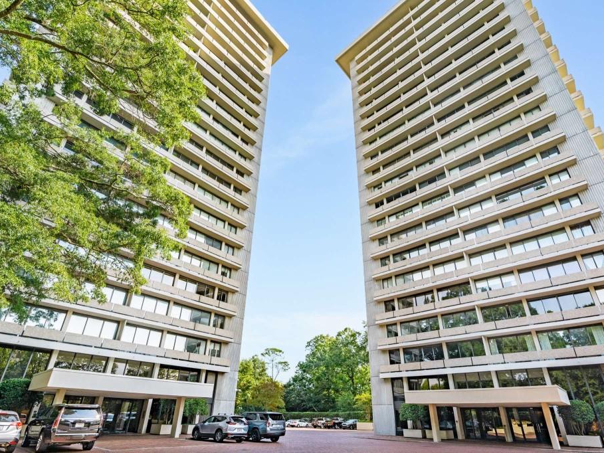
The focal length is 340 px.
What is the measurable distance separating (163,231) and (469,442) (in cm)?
2357

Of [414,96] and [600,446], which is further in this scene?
[414,96]

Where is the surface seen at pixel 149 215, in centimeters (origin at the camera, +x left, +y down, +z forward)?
(633, -46, 1411)

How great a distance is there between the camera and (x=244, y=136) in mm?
39798

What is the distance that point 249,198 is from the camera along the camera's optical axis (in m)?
37.1

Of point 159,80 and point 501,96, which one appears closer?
point 159,80

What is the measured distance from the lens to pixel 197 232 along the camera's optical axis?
102 ft

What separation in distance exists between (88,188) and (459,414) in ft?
94.1

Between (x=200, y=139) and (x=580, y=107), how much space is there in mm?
38624

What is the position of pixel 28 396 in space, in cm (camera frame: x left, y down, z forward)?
(1568, 976, 1945)

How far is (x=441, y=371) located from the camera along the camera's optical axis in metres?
26.7

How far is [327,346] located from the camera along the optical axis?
6066cm

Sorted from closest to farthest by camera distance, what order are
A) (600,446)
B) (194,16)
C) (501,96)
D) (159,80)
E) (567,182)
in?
1. (159,80)
2. (600,446)
3. (567,182)
4. (501,96)
5. (194,16)

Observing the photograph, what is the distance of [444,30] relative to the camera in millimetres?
39477

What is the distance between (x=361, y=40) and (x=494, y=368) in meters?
46.3

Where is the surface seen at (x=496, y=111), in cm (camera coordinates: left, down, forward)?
(-1828, -1076, 3159)

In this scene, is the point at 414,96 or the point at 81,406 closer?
the point at 81,406

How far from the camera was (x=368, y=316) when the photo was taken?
112 ft

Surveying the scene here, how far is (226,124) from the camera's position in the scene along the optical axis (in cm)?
3834

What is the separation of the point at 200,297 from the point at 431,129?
94.2 feet

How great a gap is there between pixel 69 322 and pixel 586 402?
32876 millimetres

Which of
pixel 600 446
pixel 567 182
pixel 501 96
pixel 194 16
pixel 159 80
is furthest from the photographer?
pixel 194 16

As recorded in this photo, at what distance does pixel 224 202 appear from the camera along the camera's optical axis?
35.1m
